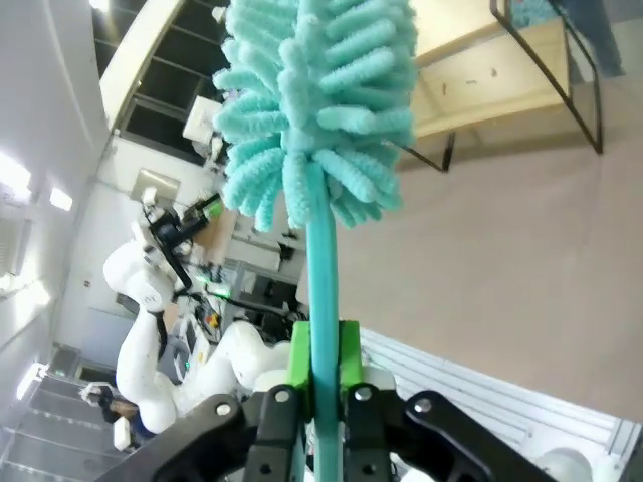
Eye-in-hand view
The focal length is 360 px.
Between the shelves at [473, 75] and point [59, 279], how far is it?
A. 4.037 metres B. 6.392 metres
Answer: B.
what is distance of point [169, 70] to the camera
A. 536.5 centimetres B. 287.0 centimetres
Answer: A.
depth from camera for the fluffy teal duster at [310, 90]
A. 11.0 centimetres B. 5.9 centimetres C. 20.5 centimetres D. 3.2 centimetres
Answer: A.
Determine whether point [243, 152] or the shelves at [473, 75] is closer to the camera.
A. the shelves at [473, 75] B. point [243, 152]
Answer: B.
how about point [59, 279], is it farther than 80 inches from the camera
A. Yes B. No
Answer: A.
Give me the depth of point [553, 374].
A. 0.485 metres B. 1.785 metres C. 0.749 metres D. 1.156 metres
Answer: A.
